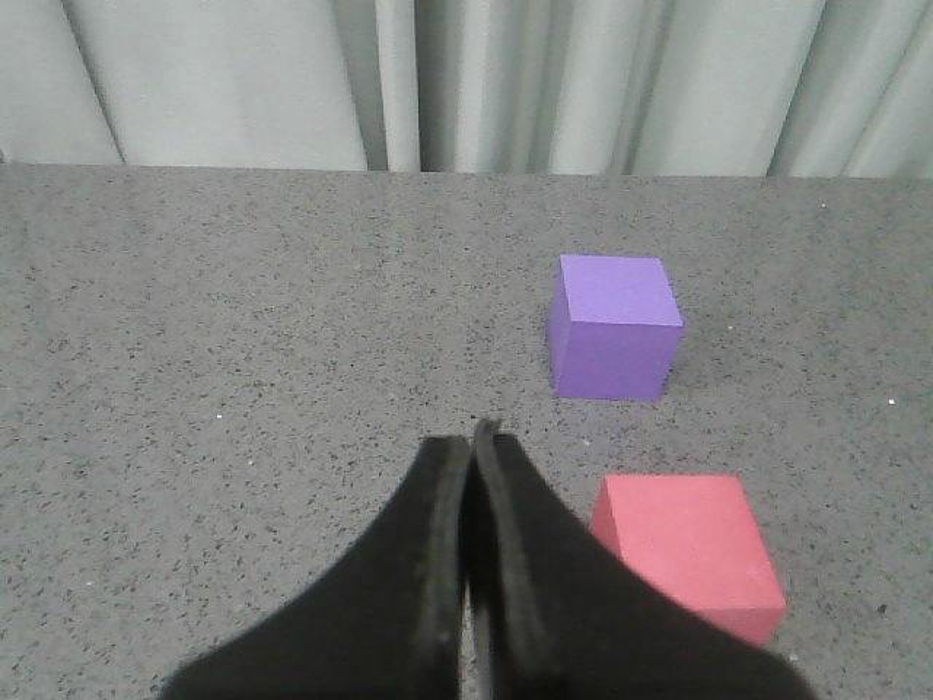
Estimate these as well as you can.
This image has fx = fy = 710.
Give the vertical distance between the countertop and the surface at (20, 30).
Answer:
4.2 inches
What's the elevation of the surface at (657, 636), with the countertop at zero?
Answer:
9.6 inches
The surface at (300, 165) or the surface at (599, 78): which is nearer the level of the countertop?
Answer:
the surface at (300, 165)
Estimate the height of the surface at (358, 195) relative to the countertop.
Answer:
0.0 inches
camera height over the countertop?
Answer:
12.1 inches
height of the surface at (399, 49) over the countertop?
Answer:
3.8 inches
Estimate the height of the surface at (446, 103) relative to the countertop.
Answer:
1.7 inches
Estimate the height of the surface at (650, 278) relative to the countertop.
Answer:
2.3 inches
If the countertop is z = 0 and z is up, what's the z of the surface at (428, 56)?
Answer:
3.2 inches
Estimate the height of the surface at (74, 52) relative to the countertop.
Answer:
3.5 inches
